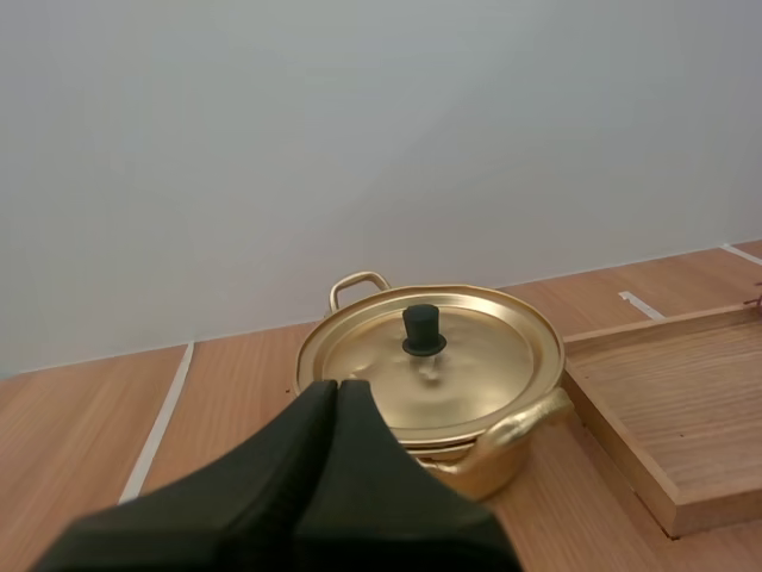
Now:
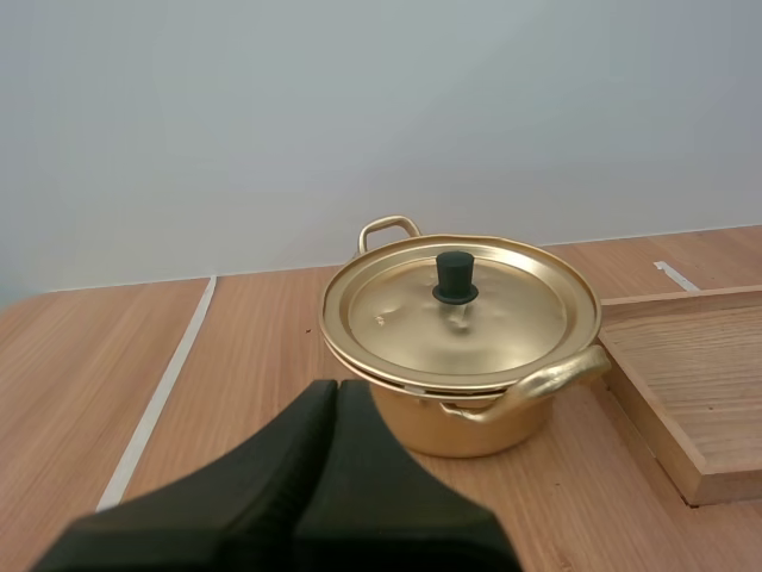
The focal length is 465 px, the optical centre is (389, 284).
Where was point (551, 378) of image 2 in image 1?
[517, 425]
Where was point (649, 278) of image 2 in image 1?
[616, 309]
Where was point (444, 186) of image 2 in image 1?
[411, 237]
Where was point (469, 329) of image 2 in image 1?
[440, 380]
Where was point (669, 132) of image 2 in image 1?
[617, 170]
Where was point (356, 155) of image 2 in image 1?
[324, 214]
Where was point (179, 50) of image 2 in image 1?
[145, 130]
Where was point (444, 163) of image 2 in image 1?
[409, 215]
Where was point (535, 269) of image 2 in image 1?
[501, 314]
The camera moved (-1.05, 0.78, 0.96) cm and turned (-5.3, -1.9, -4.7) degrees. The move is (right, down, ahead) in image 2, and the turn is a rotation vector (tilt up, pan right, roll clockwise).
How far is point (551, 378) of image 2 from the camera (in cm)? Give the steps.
Match in image 1: (517, 425)
Lens distortion: small
Without the rotation = (517, 425) rotated by (5.3, 1.9, 4.7) degrees = (520, 391)
Shift in x = 520 - 551 = -31 px
Pixels from centre = 520 - 389 = 131 px
Depth = (focal length * move right - pixels from centre * move ahead) / shift = (465 * (-1.05) - 131 * 0.96) / (-31) = (-488.25 - 125.76) / (-31) = -614.01 / (-31) = 19.8 cm
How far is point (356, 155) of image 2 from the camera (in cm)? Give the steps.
Match in image 1: (324, 214)
Lens distortion: small
Without the rotation = (324, 214) rotated by (5.3, 1.9, 4.7) degrees = (346, 165)
Shift in x = 346 - 356 = -10 px
Pixels from centre = 346 - 389 = -43 px
Depth = (focal length * move right - pixels from centre * move ahead) / shift = (465 * (-1.05) - (-43) * 0.96) / (-10) = (-488.25 - (-41.28)) / (-10) = -446.97 / (-10) = 44.7 cm
